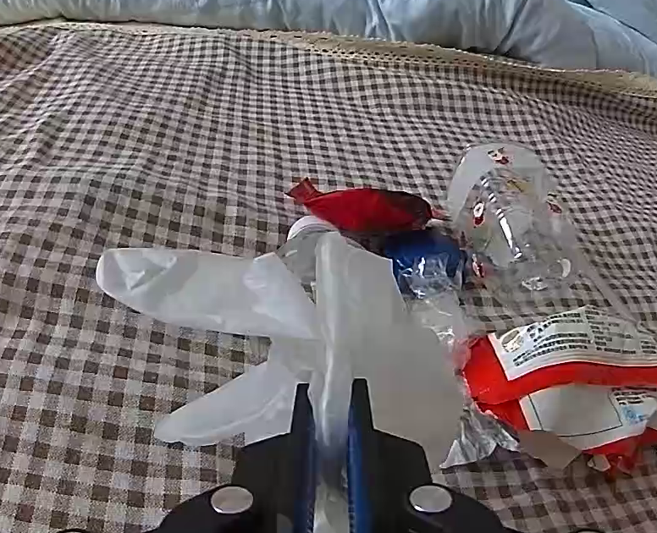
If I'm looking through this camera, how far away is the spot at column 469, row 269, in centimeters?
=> Close to 30.5 centimeters.
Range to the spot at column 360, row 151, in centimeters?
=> Maybe 41.2 centimeters.
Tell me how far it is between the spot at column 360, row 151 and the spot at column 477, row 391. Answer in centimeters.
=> Somewhere around 25.3 centimeters.
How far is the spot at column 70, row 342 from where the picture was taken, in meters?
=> Somewhere near 0.203 meters.
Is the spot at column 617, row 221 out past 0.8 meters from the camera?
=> no
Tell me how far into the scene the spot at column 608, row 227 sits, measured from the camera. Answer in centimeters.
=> Its depth is about 38.7 centimeters.
